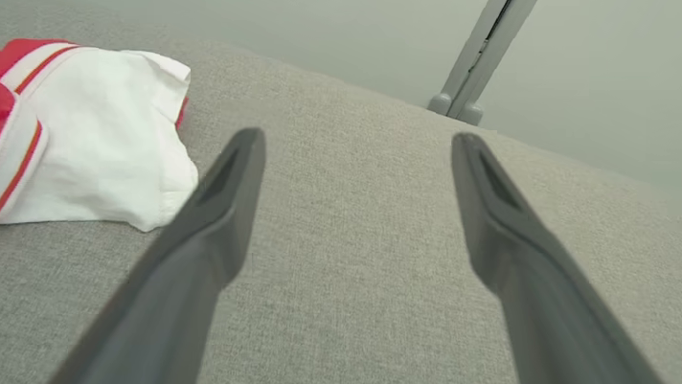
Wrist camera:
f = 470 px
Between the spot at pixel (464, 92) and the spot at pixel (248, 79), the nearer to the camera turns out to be the spot at pixel (248, 79).
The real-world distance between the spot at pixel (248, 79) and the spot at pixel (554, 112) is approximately 70 centimeters.
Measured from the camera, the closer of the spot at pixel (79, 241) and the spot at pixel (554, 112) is the spot at pixel (79, 241).
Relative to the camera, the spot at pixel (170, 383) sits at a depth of 7 centimeters.
